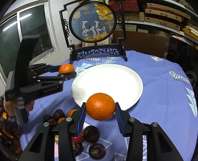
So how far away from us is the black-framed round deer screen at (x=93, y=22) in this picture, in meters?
Approx. 0.399 meters
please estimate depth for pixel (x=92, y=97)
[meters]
Approx. 0.110 meters
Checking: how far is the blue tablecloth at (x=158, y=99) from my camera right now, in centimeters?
Approx. 21.2 centimeters
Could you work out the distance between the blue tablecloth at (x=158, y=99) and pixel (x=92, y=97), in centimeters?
Approx. 24.2 centimeters
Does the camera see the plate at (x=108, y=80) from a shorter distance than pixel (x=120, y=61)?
Yes
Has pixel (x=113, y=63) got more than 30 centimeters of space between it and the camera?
Yes
